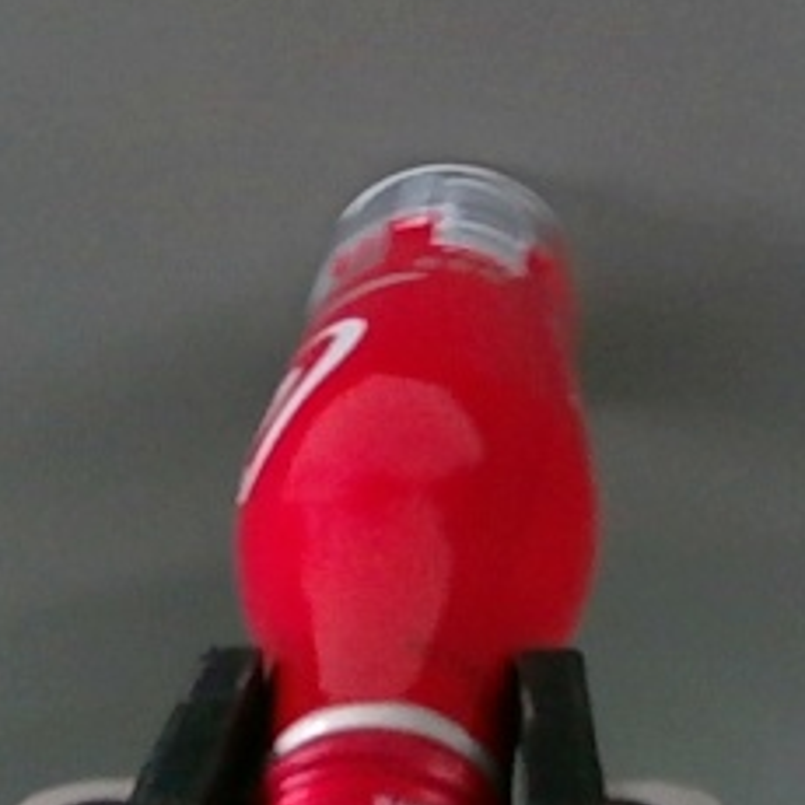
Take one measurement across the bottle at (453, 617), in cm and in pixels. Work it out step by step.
Physical size ≈ 3.9 cm
Endpoints: (246, 616), (578, 619)
Apparent size = sqrt((578 - 246)^2 + (619 - 616)^2) = 332 px
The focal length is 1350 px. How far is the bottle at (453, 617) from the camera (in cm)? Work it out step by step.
Distance from the camera = focal length * physical size / apparent size = 1350 * 3.9 / 332 = 15.9 cm
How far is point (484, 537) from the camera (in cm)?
15.8
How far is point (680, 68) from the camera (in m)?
0.271
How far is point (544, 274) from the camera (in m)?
0.241
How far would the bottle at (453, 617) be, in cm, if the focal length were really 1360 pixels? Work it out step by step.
Distance from the camera = focal length * physical size / apparent size = 1360 * 3.9 / 332 = 16.0 cm
